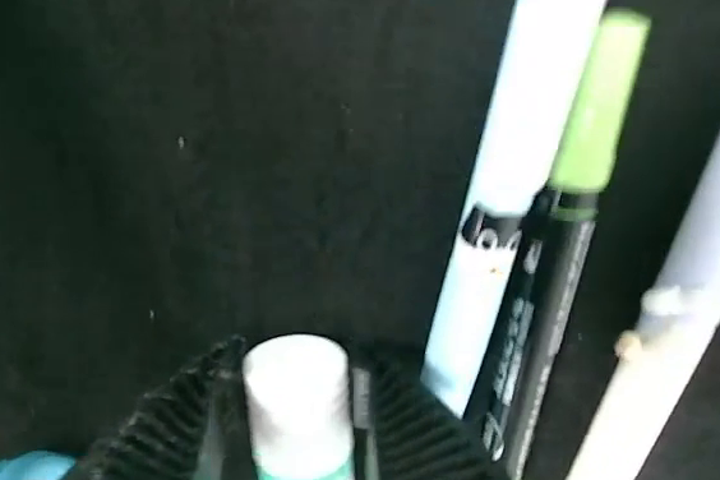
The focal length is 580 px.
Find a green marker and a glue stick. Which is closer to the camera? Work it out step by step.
Green marker: at (584, 165), depth ≈ 10.1 cm
Glue stick: at (294, 372), depth ≈ 12.1 cm
Comparison: 10.1 < 12.1
Closer: green marker
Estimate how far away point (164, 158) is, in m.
0.11
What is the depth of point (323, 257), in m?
0.12
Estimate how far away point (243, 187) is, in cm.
11.4
